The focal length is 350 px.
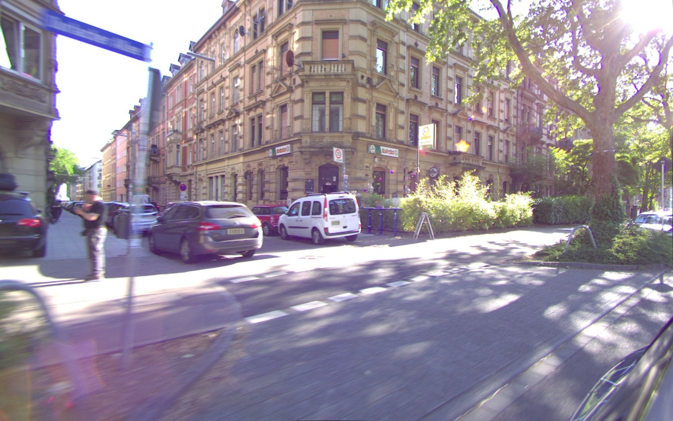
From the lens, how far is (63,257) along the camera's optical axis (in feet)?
25.8

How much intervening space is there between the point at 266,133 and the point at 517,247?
1705cm

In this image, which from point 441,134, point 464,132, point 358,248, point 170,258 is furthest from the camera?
point 464,132

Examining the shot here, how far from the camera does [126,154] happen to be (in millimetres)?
66021

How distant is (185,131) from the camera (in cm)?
3755

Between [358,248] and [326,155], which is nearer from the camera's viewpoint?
[358,248]

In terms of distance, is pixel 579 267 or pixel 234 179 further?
pixel 234 179

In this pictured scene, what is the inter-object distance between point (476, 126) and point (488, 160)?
308cm

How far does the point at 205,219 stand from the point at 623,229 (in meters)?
11.5

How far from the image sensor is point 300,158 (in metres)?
20.4

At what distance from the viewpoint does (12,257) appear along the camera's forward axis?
7.61 m

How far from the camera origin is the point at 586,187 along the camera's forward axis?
96.2 feet

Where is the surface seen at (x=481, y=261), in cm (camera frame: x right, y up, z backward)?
(373, -133, -866)

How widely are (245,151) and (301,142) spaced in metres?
7.68

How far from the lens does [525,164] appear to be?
30.5 meters

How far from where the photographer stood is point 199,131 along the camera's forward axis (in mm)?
34099

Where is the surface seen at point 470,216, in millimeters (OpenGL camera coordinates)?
(6792, -467, -16994)

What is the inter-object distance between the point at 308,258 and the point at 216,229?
7.31ft

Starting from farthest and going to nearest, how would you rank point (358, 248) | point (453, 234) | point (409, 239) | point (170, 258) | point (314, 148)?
1. point (314, 148)
2. point (453, 234)
3. point (409, 239)
4. point (358, 248)
5. point (170, 258)

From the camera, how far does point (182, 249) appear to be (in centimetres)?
845

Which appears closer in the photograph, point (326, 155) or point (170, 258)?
point (170, 258)

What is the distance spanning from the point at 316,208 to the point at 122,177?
69.6 metres

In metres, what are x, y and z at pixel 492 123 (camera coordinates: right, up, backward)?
(13.79, 6.87, -29.91)
